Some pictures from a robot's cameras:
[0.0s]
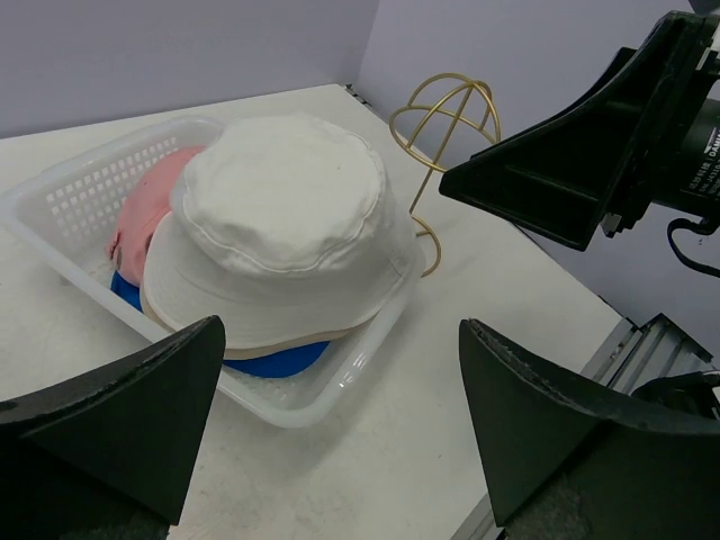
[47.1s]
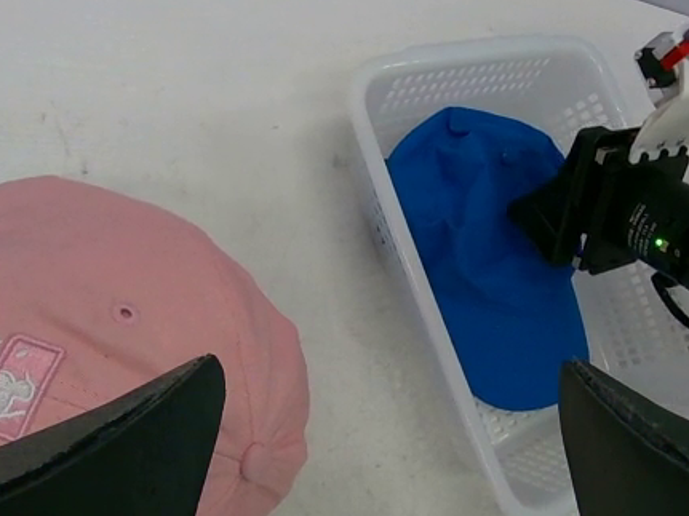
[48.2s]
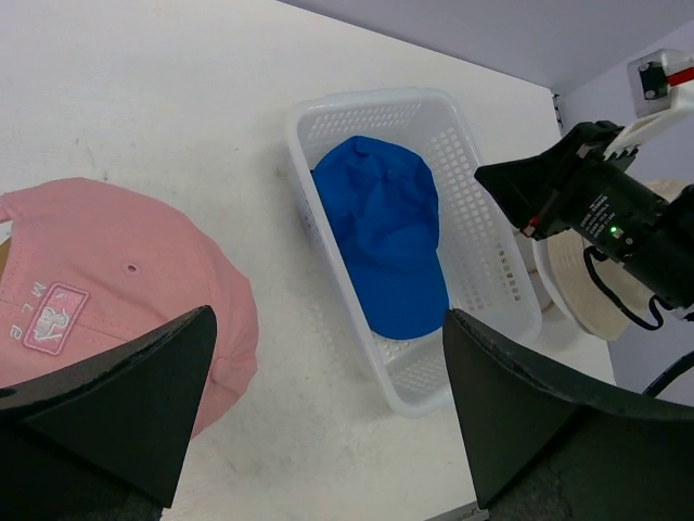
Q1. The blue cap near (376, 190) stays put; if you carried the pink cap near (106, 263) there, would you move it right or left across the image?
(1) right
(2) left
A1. 1

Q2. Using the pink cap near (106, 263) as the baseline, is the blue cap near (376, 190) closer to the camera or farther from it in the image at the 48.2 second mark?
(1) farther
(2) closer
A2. 1

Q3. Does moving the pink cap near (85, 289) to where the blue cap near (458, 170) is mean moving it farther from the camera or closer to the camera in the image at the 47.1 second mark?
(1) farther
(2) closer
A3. 1

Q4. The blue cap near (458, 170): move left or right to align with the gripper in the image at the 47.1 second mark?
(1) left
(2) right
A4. 1

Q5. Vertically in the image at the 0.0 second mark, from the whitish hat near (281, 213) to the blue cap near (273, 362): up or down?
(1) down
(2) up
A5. 1

